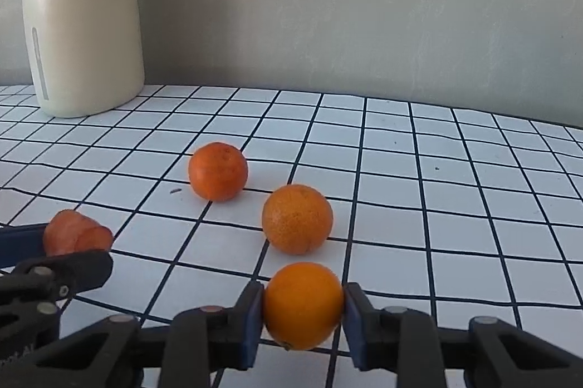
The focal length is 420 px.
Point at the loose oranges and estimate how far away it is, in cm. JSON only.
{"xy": [218, 170], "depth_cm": 26.0}
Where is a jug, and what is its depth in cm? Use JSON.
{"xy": [82, 0], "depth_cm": 33.7}
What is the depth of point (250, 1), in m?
0.442
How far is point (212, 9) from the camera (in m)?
0.453
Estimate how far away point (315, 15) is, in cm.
44.0
